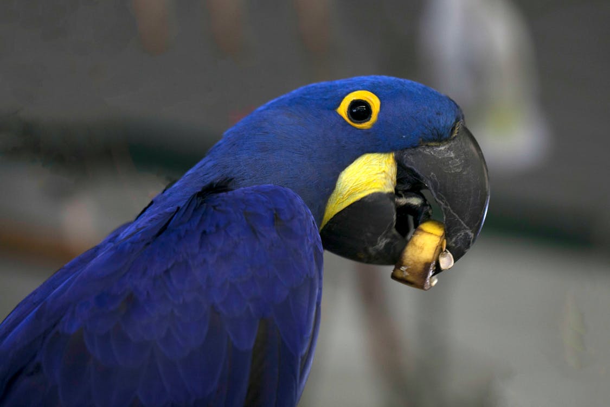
From where the picture was taken, the nut held in beak at (423, 256) is about 47 cm away.
The vector from the nut held in beak at (423, 256) to the spot at (331, 103) has a length of 10 cm.
From the spot at (246, 341) to the spot at (377, 198) it is 11 cm.
In this image, the depth of the spot at (377, 198) is roughly 49 cm.
